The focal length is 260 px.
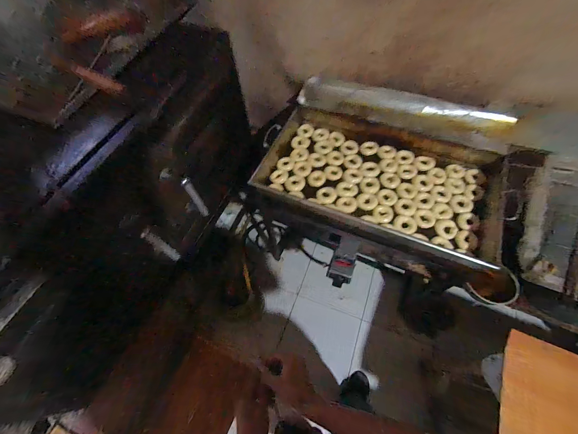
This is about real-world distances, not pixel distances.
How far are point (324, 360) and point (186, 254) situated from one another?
959 millimetres

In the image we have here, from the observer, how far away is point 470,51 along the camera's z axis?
2.880 ft

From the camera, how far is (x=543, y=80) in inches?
32.34

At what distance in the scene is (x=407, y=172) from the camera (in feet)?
3.360

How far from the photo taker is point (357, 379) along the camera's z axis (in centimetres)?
130.5

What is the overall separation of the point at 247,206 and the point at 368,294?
0.935 metres

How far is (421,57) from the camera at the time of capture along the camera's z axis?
96.5 cm

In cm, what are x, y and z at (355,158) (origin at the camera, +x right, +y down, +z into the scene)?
(28.2, -24.8, 108.0)

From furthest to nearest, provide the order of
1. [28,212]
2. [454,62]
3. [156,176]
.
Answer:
[454,62]
[156,176]
[28,212]

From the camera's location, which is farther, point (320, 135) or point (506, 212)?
point (320, 135)

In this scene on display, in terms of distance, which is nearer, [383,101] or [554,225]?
[554,225]

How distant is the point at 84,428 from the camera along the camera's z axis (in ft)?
2.506

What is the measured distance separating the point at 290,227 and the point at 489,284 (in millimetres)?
1020

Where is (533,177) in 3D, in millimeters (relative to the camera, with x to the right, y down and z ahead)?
(839, -136, 877)

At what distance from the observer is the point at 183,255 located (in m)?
1.008

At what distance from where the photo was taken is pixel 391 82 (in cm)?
105.9

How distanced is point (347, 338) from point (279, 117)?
126.0 centimetres

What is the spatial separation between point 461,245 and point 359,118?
678mm

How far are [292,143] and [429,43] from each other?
0.622 meters

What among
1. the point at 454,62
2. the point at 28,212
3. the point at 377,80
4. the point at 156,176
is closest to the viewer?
the point at 28,212

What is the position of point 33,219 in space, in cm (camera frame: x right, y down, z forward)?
(-55.6, 0.5, 55.6)

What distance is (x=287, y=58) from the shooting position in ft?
3.535

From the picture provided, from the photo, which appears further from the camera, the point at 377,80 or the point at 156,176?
the point at 377,80
